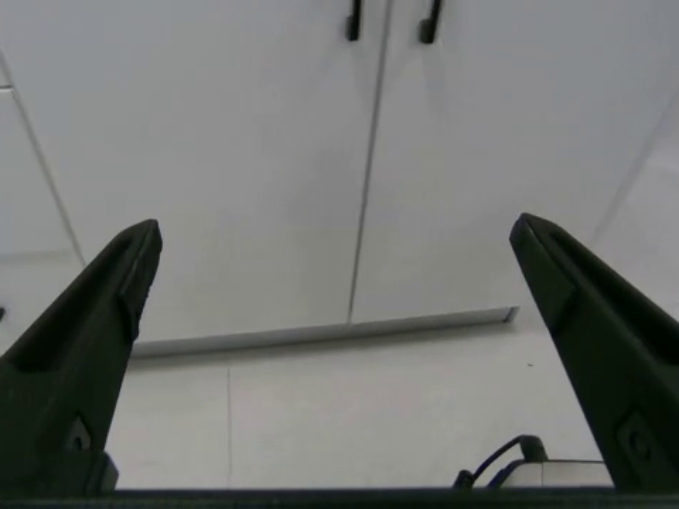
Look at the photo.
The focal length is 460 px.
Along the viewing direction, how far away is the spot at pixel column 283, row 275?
0.693 meters
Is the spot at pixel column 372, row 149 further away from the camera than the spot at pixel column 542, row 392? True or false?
false
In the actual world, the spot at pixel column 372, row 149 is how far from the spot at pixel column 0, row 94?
0.410 meters
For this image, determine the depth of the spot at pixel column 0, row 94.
0.458 meters
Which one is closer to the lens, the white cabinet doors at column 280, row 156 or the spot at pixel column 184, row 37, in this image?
the spot at pixel column 184, row 37
